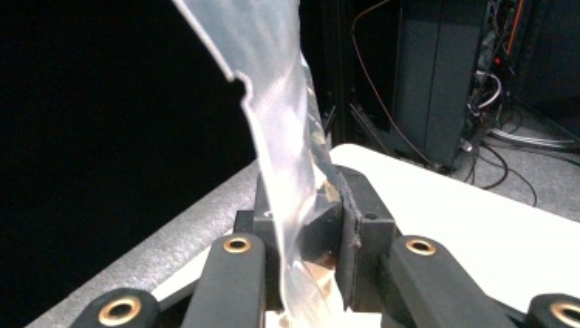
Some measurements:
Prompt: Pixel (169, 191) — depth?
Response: 105cm, roughly.

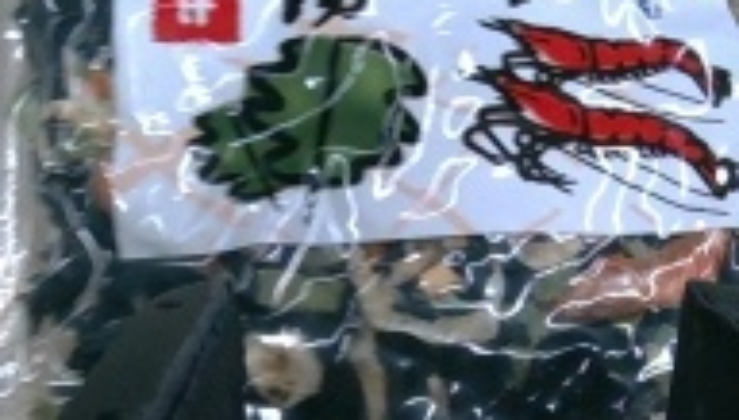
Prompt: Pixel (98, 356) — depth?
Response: 11cm, roughly.

